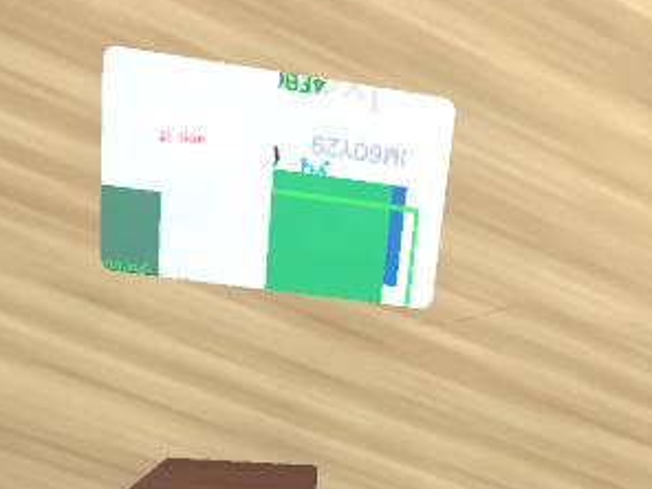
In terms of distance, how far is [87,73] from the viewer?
16.1 centimetres

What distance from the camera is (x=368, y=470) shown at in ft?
0.482

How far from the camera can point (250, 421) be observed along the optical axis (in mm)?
153

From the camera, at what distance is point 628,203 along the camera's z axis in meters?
0.137

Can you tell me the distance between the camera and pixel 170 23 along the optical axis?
0.518 feet

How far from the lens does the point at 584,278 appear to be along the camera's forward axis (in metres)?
0.139

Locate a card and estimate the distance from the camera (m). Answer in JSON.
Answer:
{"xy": [272, 179], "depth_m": 0.152}

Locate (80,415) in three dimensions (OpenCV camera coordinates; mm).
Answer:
(-64, 49, 160)

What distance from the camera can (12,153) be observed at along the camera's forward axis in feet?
0.538

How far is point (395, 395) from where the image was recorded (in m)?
0.146

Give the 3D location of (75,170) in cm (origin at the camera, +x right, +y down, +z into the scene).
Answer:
(-5.9, -1.5, 16.1)
